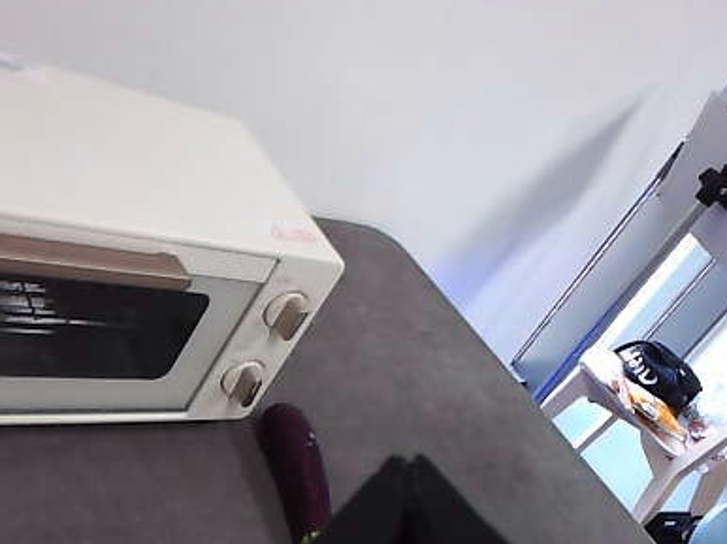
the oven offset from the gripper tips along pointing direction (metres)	0.366
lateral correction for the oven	left
